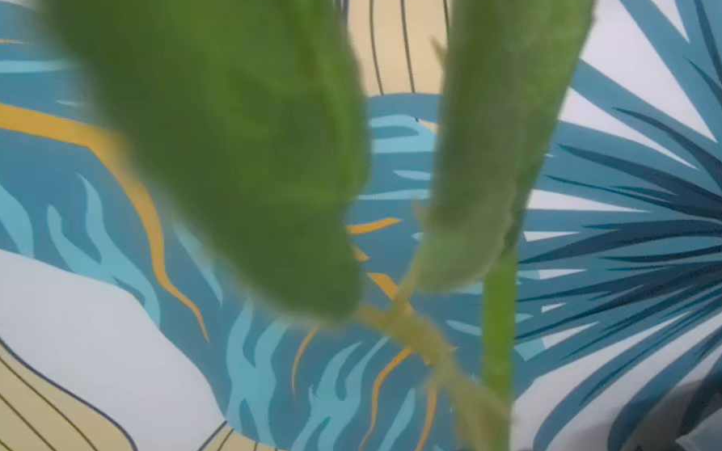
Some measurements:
Tell me how far into the scene point (641, 293) sits, measured from the camera.
13.8 inches
From point (720, 228), how far is point (696, 402)?
6.7 inches
At what distance from the camera does point (476, 271) appear?
3.9 inches
Which sits further from the lens, point (696, 402) or point (31, 161)?
Point (696, 402)
What is the distance between the camera and point (720, 228)?
12.5 inches
Which is more close to camera, point (116, 288) or point (90, 448)?
Point (116, 288)
How far from point (90, 448) is point (641, 293)?
14.5 inches
